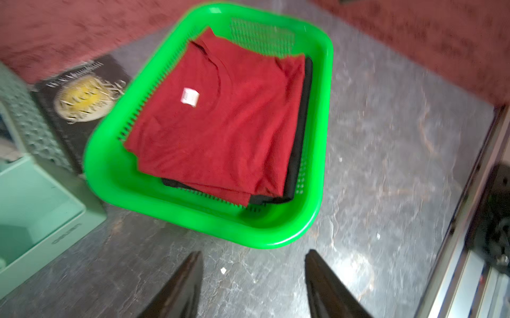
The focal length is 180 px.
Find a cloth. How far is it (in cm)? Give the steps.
Position in the image: (218, 145)
Endpoints: (152, 96), (294, 136)
Apparent span = √((294 - 152)² + (136 - 96)²) = 148 px
Real span ≈ 21.2 cm
Distance from the camera = focal length · real span / apparent span = 180 · 21.2 / 148 = 25.8 cm
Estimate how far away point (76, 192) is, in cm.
22.8
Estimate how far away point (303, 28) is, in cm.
34.5
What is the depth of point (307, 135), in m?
0.26
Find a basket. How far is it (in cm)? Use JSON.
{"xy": [172, 204], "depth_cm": 18.3}
